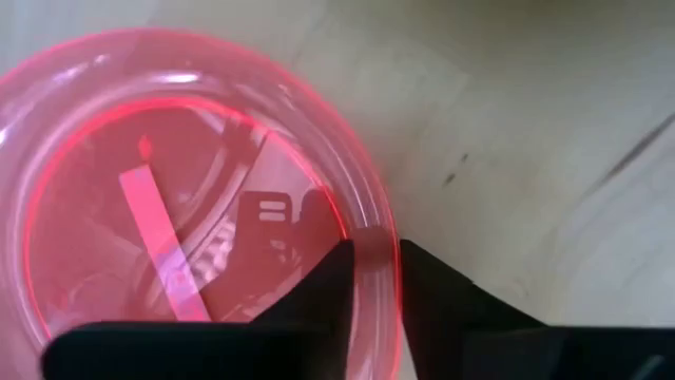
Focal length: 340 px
Operator: How far does the red-pink plate at (158, 211) lie from the point of view of this shot?
Robot: approx. 4.7 in
Operator: What's the distance from my viewpoint to pixel (157, 221)?
Robot: approx. 4.7 in
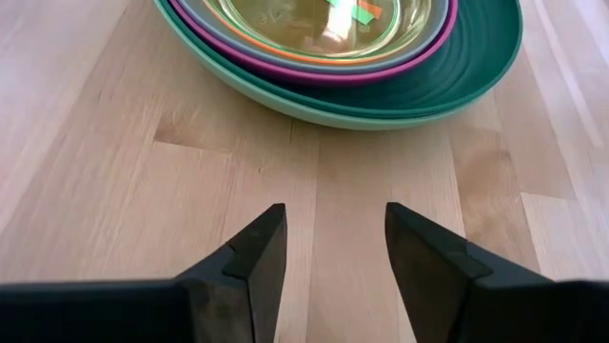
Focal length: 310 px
Operator: How far does the table at (327, 249) lie from the point of view of this shot?
Robot: approx. 6.4 in
Operator: What's the distance from my viewpoint to pixel (28, 99)?
Robot: approx. 6.4 in
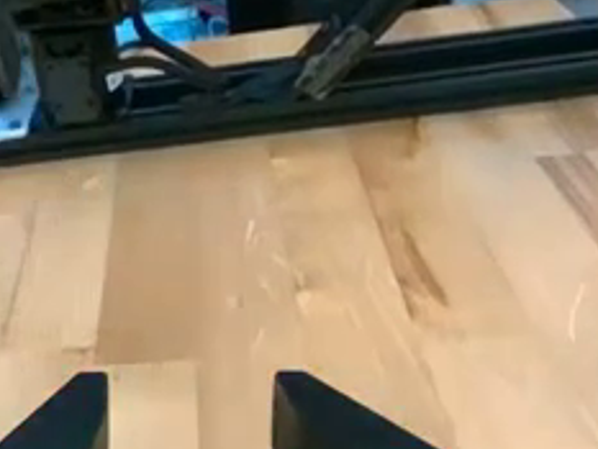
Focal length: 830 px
Operator: How far does pixel (391, 252) lie from the point of view of this shot?
Robot: approx. 16.9 in
Operator: What's the distance from my viewpoint to pixel (150, 288)?
Robot: approx. 16.2 in
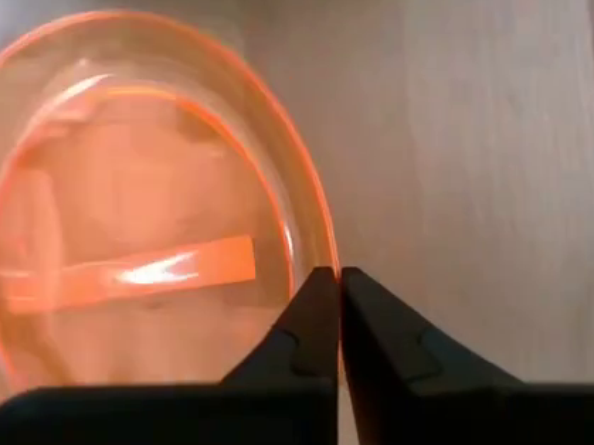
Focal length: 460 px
Operator: How far does pixel (163, 288) lie from the point of view of this shot?
Robot: approx. 5.3 in
Operator: What's the distance from my viewpoint to the orange plate at (105, 262)?
Robot: approx. 5.4 in
